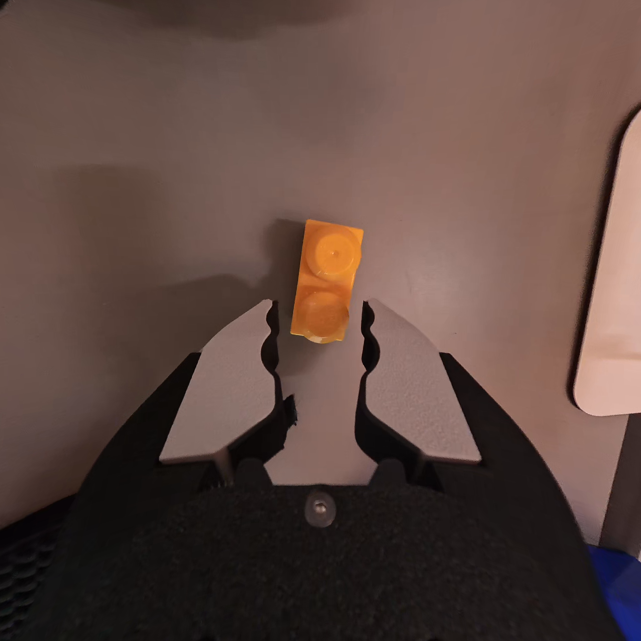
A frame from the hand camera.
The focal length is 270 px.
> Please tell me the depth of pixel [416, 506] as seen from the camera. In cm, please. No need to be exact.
~5 cm
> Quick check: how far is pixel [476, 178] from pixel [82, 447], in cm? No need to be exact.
~34 cm
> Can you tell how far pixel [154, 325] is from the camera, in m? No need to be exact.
~0.19 m
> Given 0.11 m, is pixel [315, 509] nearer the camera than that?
Yes
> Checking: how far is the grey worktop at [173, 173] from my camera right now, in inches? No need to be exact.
~6 in
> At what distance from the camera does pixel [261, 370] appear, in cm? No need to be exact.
~9 cm
